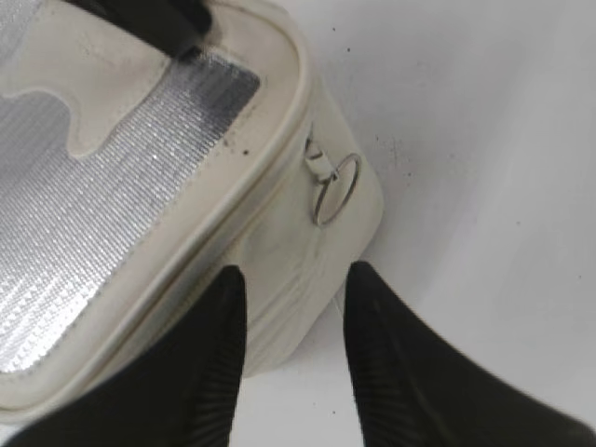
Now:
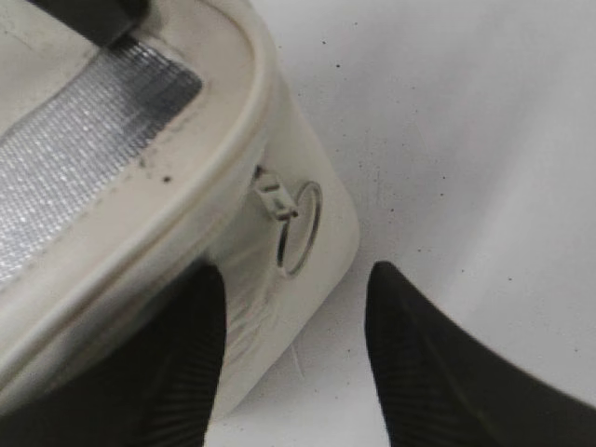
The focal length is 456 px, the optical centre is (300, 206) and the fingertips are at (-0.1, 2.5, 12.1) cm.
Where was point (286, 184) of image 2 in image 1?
[327, 153]
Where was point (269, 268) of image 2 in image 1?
[314, 226]
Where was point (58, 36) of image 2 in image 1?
[134, 52]
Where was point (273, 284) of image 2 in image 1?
[319, 240]
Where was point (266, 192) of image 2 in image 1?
[312, 159]
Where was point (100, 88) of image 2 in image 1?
[179, 91]
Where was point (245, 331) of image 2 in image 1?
[300, 281]
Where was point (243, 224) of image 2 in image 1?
[297, 186]
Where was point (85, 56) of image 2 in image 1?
[161, 66]
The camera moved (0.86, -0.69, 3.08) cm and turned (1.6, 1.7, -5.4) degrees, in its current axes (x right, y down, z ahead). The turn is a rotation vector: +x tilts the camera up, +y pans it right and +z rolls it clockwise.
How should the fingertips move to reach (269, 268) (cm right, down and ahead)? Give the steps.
Match in image 1: (314, 226)
Lens distortion: small
With the camera's turn undone = (314, 226) rotated by (-1.6, -1.7, 5.4) degrees = (298, 239)
Shift in x = 298 - 269 = 29 px
Pixels from centre = 298 - 300 = -2 px
Depth = (focal length * move right - pixels from centre * move ahead) / shift = (456 * 0.86 - (-2) * 3.08) / 29 = (392.16 - (-6.16)) / 29 = 398.32 / 29 = 13.7 cm
Right of the camera = (x - centre x) * depth / focal length = (269 - 300) * 13.7 / 456 = -0.9 cm
Down from the camera = (y - centre y) * depth / focal length = (268 - 206) * 13.7 / 456 = 1.9 cm
Offset = (right, down, depth) - fingertips = (-0.9, 1.9, 13.7) - (-0.1, 2.5, 12.1) = (-0.8, -0.6, 1.6) cm
Between the fingers? no
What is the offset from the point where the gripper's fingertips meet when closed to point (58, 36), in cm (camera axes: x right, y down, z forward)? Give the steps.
Match in image 1: (134, 52)
Lens distortion: small
With the camera's turn undone = (134, 52) rotated by (-1.6, -1.7, 5.4) degrees = (135, 49)
Shift in x = 135 - 58 = 77 px
Pixels from centre = 135 - 300 = -165 px
Depth = (focal length * move right - pixels from centre * move ahead) / shift = (456 * 0.86 - (-165) * 3.08) / 77 = (392.16 - (-508.2)) / 77 = 900.36 / 77 = 11.7 cm
Right of the camera = (x - centre x) * depth / focal length = (58 - 300) * 11.7 / 456 = -6.2 cm
Down from the camera = (y - centre y) * depth / focal length = (36 - 206) * 11.7 / 456 = -4.4 cm
Offset = (right, down, depth) - fingertips = (-6.2, -4.4, 11.7) - (-0.1, 2.5, 12.1) = (-6.1, -6.9, -0.4) cm
Between the fingers? no
